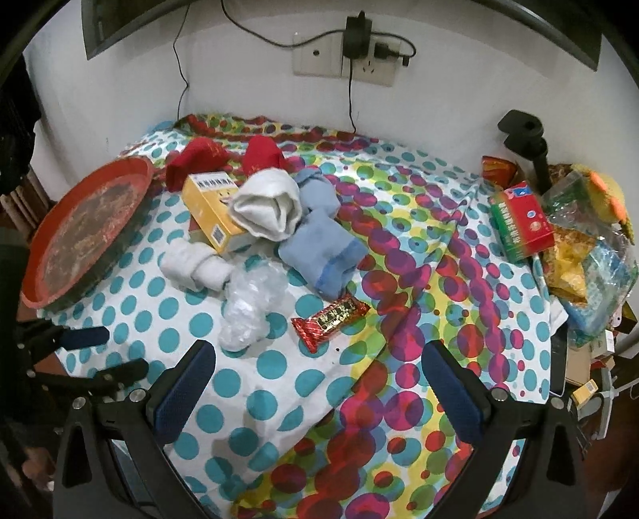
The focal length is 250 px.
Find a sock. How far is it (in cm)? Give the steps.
Location: (322, 251)
Opposite edges: (297, 229), (351, 277)
Size in pixels = sqrt((351 - 297)^2 + (277 - 229)^2) = 72 px
True size: about 6.5 cm
Depth = focal length * true size / size in pixels = 250 * 6.5 / 72 = 22.6 cm
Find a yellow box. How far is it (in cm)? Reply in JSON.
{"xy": [207, 191], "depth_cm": 20.9}
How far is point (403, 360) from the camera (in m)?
0.185
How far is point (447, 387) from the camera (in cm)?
8.0
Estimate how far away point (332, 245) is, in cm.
21.0
